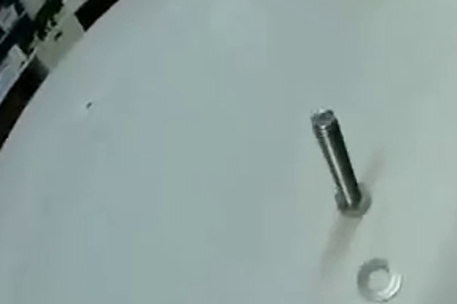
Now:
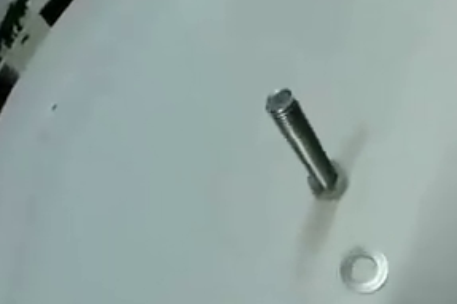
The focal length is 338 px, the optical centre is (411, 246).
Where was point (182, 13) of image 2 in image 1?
[220, 35]
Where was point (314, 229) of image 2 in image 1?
[336, 241]
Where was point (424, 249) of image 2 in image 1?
[435, 264]
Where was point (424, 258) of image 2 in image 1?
[434, 273]
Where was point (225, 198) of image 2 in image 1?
[254, 207]
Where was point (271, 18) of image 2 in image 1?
[306, 50]
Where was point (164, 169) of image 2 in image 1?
[197, 176]
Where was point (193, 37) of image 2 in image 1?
[231, 59]
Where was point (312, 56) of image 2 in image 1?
[343, 88]
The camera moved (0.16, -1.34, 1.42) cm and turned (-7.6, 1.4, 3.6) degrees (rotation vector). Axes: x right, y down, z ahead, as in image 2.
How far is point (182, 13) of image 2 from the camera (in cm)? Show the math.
Match in image 1: (220, 35)
Lens distortion: too large to triangulate
Depth by eye ≈ 19.3 cm
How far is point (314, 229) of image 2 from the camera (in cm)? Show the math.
Match in image 1: (336, 241)
Lens distortion: small
Corrected for the turn = (336, 241) rotated by (7.6, -1.4, -3.6) degrees = (325, 201)
Parallax in y = 201 − 229 = -28 px
Pixels from centre = 201 − 246 = -45 px
Depth = (focal length × move down − pixels from centre × move ahead) / parallax = (338 × (-1.34) − (-45) × 1.42) / (-28) = (-452.92 − (-63.9)) / (-28) = -389.02 / (-28) = 13.9 cm
